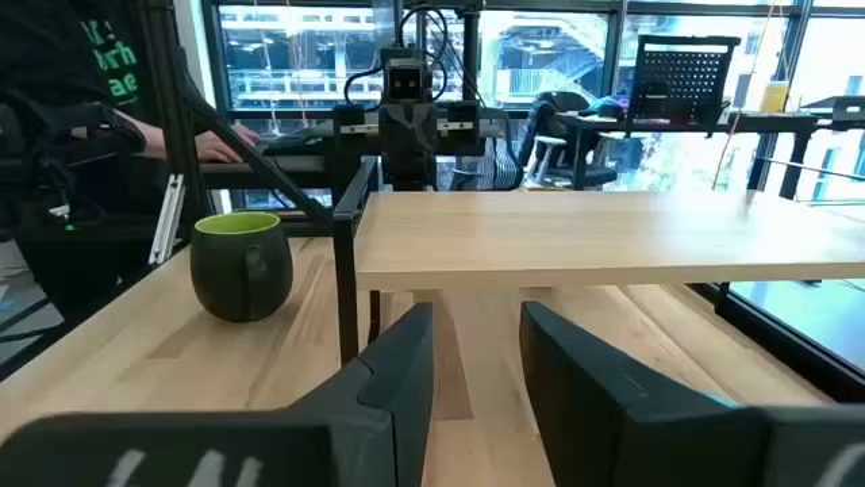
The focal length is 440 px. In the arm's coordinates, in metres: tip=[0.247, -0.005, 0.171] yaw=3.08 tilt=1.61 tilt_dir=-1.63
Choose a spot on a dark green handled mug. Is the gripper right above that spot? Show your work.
Dark green handled mug: at (241, 254)
Going straight down, the gripper lands: below the picture
Offset right in the picture ≈ -0.210 m
Offset up in the picture ≈ 0.316 m
Picture right, in the arm's axes = (cos(yaw), sin(yaw)) = (cos(3.08), sin(3.08)) = (-0.998, 0.062)
Picture up, in the arm's axes = (-sin(yaw), cos(yaw)) = (-0.062, -0.998)
Move = offset right * picture right + offset up * picture up = -0.210 * (-0.998, 0.062) + 0.316 * (-0.062, -0.998) = (0.190, -0.328) m
Goal = tip + move = (0.247, -0.005) + (0.190, -0.328) = (0.437, -0.333) m
Length of the move = sqrt(0.190^2 + (-0.328)^2) = 0.379 m
Lined up (within 0.02 m)? 0.379 >= 0.02, so no
